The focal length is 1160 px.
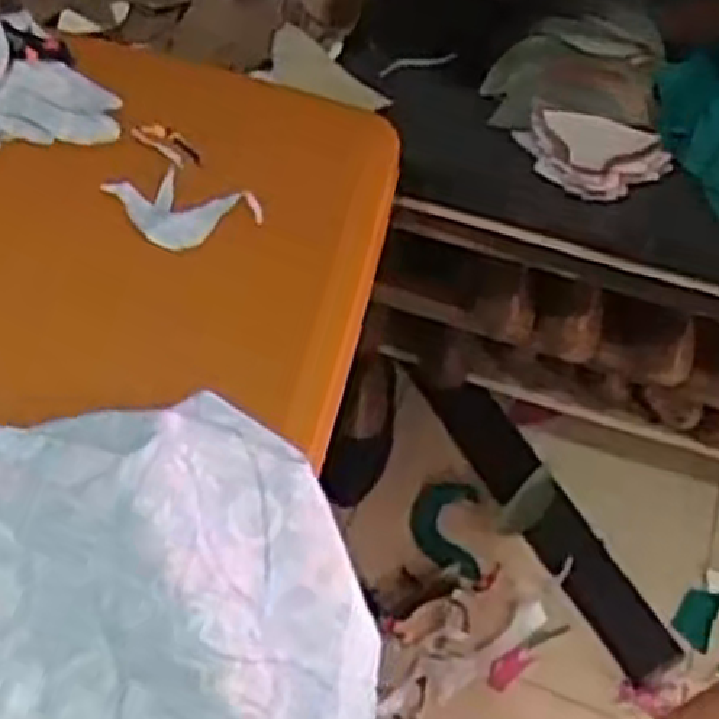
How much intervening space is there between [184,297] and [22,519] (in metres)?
0.207

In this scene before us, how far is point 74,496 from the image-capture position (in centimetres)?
55.5

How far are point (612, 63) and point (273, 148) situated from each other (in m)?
0.320

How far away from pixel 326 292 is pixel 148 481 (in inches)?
8.96

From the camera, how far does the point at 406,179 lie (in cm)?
88.6

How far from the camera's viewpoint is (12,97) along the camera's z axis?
0.768m

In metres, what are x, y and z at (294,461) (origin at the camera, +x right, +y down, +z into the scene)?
(-0.033, 0.050, 0.606)

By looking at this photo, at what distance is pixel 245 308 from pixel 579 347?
432mm

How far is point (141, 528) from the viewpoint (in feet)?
1.809

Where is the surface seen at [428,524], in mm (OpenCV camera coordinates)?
(81, 187, 1402)

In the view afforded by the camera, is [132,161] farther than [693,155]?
No

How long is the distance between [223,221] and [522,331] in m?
0.438

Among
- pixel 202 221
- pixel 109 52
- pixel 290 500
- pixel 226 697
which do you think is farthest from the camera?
pixel 109 52

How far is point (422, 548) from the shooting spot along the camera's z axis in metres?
1.393

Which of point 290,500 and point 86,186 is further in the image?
point 86,186

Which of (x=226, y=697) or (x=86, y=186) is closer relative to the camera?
(x=226, y=697)

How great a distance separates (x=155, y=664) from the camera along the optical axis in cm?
54.5

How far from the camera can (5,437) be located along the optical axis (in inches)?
22.54

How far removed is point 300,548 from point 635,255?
0.393m

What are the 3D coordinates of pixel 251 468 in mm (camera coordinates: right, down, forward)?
(-53, 52, 593)

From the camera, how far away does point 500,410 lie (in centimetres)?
145.9

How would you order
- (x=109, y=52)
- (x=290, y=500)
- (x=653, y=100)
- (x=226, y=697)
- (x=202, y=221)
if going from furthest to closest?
(x=653, y=100)
(x=109, y=52)
(x=202, y=221)
(x=290, y=500)
(x=226, y=697)

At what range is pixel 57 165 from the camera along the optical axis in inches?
29.34
